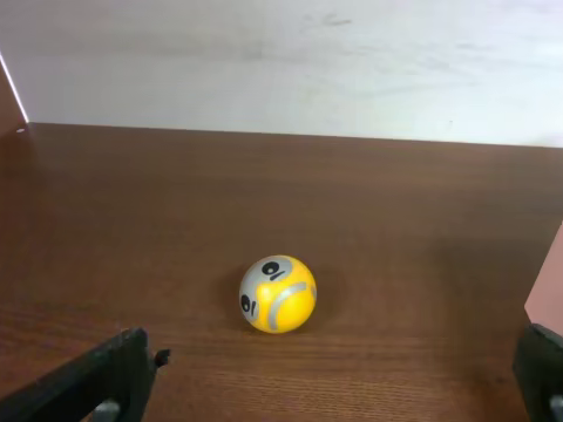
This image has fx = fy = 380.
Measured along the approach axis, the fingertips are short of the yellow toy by 15.2cm.
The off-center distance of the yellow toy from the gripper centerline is 4.3cm left.
